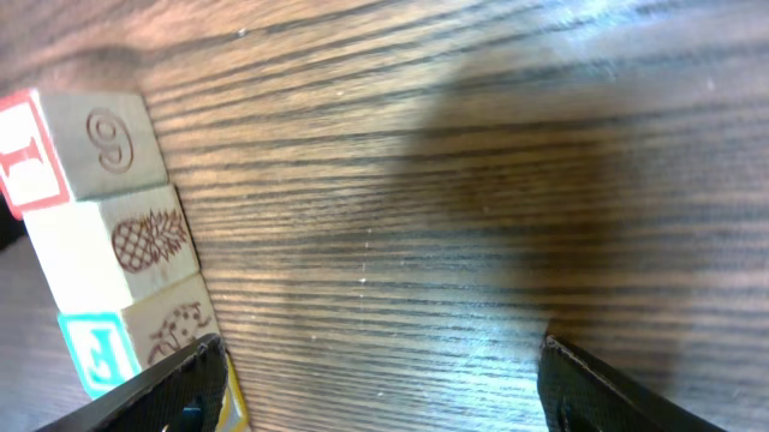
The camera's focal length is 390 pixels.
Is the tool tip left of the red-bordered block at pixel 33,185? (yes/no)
no
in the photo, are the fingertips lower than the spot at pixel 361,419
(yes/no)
no
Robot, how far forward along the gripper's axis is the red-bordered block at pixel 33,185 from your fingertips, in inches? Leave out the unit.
1.0
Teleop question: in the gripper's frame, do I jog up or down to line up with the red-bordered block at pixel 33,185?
up
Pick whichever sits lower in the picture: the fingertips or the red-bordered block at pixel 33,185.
the fingertips
